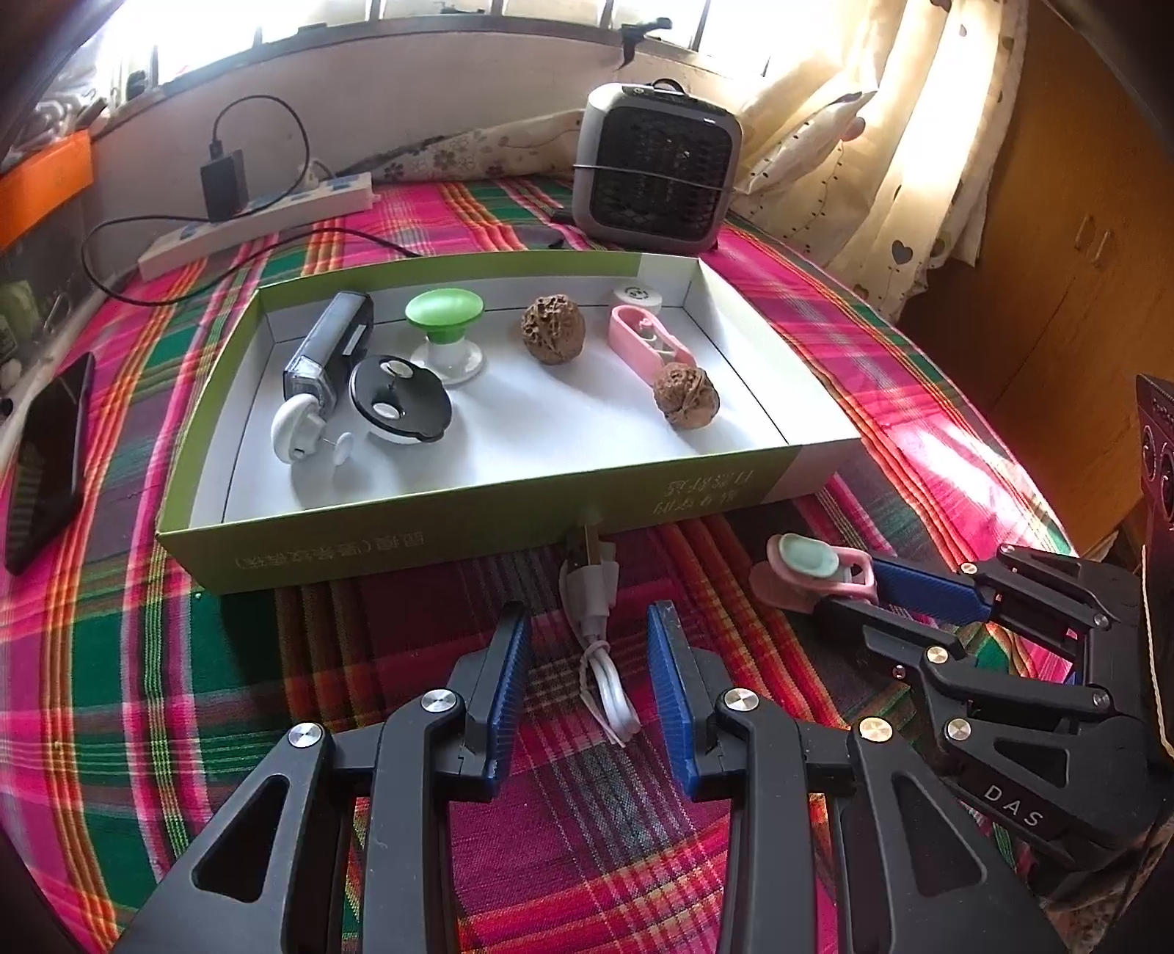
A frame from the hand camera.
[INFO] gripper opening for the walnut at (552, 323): 1.1 in
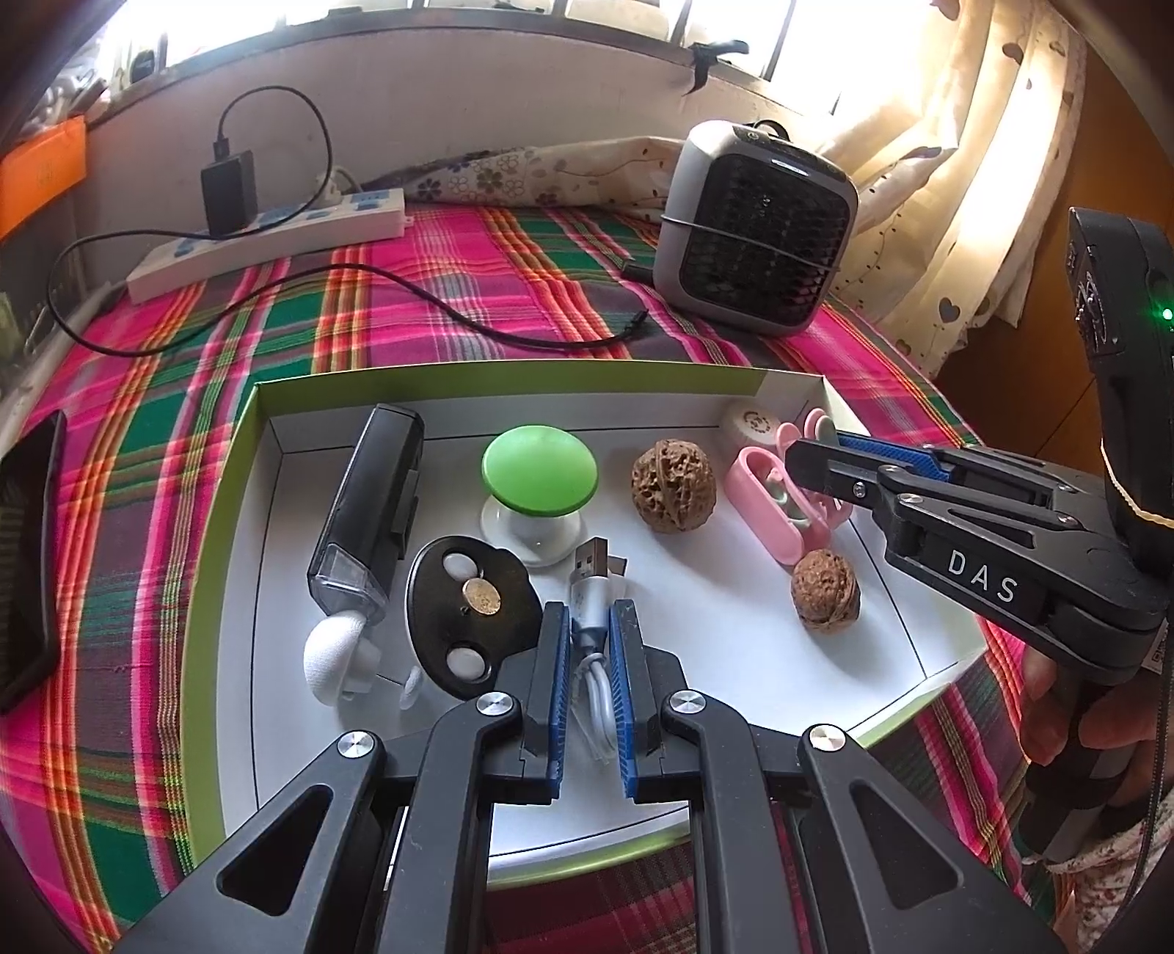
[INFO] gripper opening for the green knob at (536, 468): 1.3 in
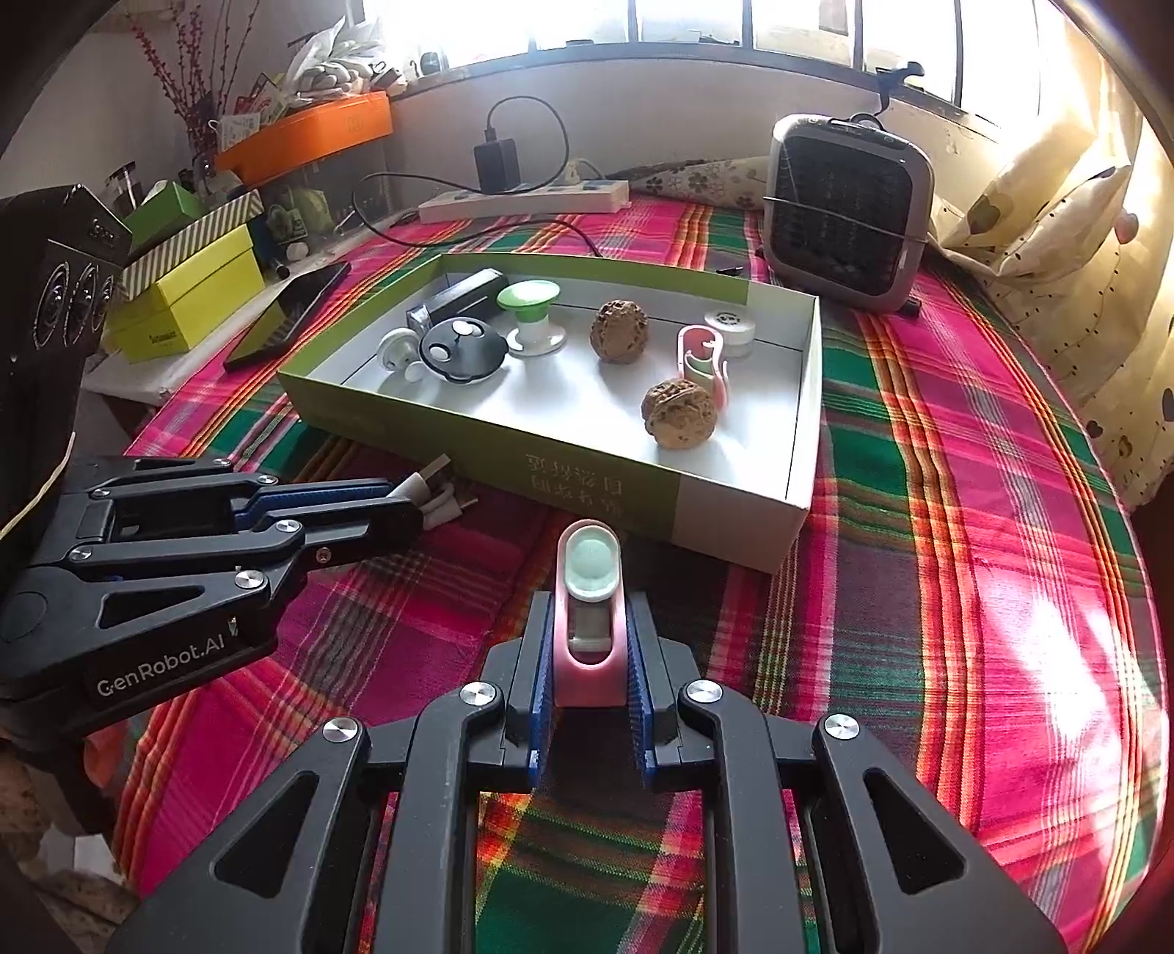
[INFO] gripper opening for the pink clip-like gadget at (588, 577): 0.7 in
